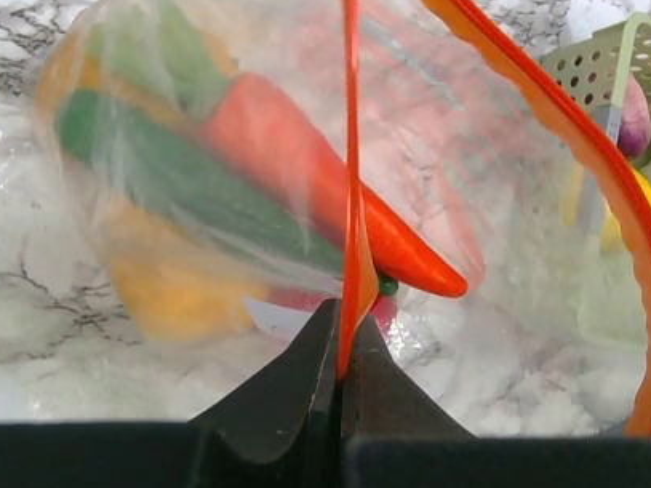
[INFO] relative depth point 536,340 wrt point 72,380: 5.8 inches
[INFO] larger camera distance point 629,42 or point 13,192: point 629,42
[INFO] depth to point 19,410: 12.0 inches
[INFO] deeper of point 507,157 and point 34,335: point 507,157
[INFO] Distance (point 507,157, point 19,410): 13.2 inches
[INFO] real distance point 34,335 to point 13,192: 2.7 inches
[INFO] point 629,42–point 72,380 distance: 14.5 inches
